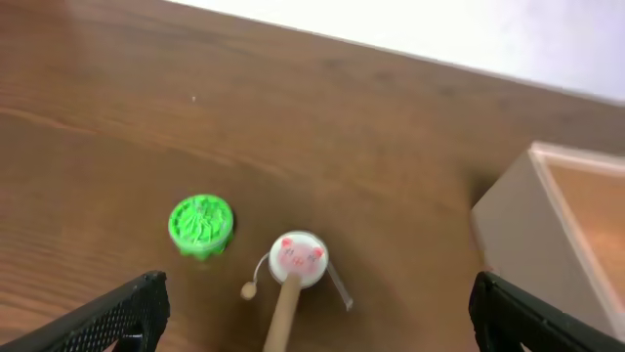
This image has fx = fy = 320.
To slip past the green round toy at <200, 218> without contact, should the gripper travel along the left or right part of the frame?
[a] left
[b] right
b
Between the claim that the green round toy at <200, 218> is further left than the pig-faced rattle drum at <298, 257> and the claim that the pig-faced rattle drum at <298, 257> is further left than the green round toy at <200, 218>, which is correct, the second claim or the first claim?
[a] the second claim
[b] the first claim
b
